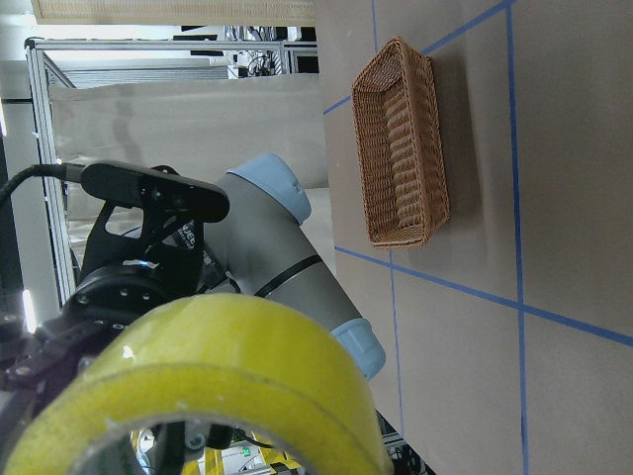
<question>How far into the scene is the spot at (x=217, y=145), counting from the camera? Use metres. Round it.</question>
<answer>1.88 metres</answer>
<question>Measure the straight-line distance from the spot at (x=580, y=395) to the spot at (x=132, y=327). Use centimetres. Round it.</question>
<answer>57 centimetres</answer>
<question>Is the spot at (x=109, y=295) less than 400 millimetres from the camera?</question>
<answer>yes</answer>
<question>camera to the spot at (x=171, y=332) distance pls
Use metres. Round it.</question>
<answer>0.13 metres</answer>
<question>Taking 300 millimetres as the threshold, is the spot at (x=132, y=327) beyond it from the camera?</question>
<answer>no</answer>
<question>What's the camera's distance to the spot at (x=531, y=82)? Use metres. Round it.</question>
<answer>0.56 metres</answer>
